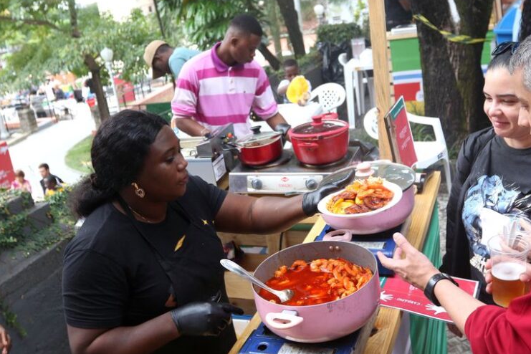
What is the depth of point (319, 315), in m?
1.612
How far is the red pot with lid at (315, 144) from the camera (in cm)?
308.4
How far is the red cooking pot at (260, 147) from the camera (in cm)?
327.5
